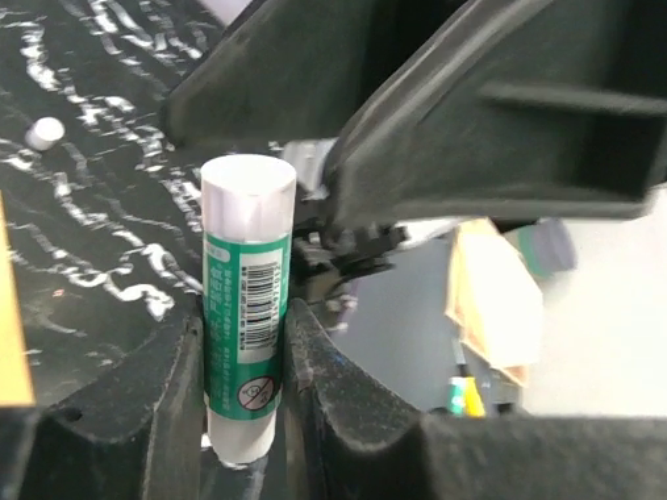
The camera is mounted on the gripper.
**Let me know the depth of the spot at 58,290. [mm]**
417 mm

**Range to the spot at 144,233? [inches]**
19.5 in

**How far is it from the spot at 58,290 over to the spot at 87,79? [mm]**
206 mm

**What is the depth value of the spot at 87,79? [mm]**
496 mm

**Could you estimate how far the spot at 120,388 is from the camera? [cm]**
8.3 cm

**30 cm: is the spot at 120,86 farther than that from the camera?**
yep

